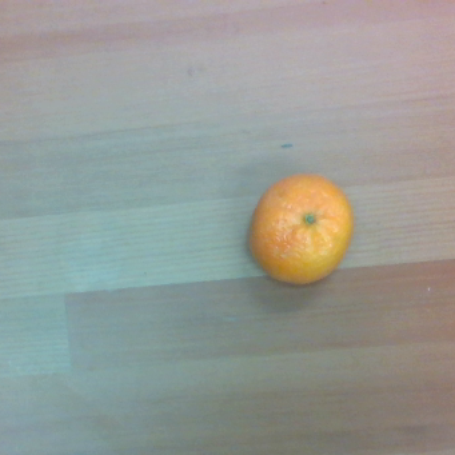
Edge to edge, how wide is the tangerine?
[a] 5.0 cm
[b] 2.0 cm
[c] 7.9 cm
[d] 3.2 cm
[a] 5.0 cm

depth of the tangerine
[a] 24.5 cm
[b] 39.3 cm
[b] 39.3 cm

